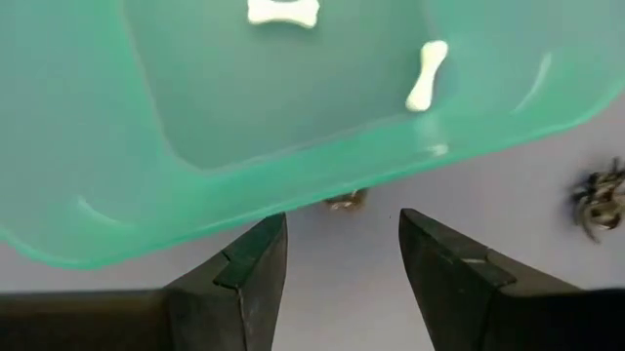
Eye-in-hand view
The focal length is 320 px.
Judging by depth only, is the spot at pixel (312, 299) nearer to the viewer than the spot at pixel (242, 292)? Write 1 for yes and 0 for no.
0
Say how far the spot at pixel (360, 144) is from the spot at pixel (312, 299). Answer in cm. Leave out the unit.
6.7
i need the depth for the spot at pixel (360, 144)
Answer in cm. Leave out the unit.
12.4
